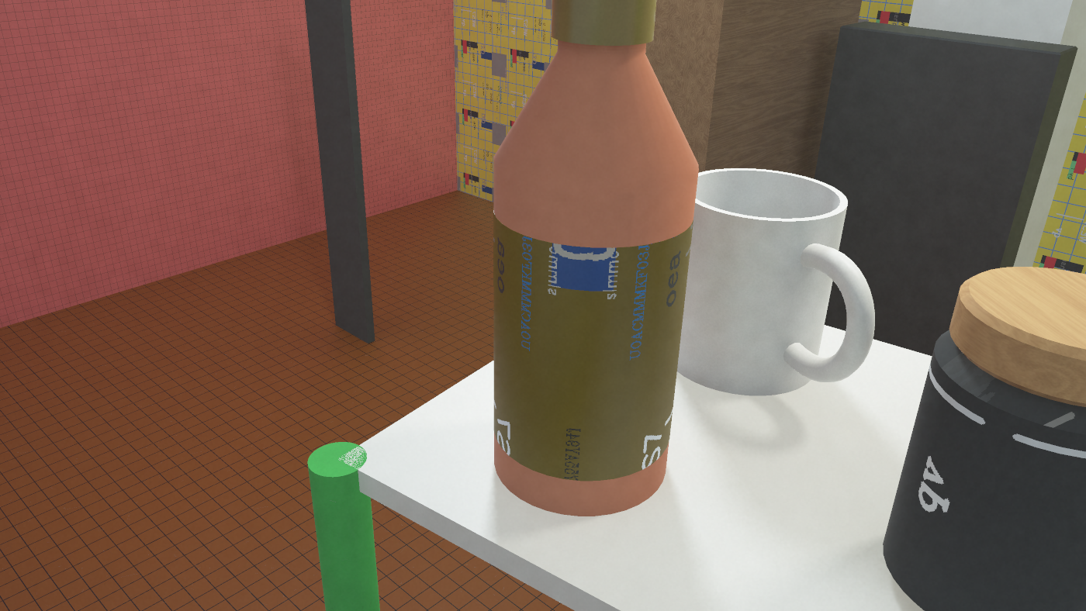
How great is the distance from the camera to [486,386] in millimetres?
359

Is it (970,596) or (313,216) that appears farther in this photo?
(313,216)

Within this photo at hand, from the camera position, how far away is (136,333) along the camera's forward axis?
123.99 inches

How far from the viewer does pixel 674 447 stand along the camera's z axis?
0.323 m

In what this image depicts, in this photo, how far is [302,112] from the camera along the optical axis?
383.4cm

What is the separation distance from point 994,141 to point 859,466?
178.1 centimetres

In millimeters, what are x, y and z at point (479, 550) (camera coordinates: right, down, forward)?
(-21, 81, 279)

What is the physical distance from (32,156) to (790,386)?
338.3cm

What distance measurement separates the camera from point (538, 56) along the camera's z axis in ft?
13.182

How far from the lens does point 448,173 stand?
463.5 centimetres

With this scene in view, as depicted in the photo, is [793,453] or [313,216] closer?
[793,453]

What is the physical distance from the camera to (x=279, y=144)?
12.457ft

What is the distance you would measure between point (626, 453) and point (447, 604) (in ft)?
6.091

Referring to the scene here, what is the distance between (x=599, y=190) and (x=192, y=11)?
3572mm

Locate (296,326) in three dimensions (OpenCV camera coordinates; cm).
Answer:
(-94.4, 7.9, 322.9)

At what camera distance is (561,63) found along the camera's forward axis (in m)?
0.243

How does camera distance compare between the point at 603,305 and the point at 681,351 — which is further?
the point at 681,351
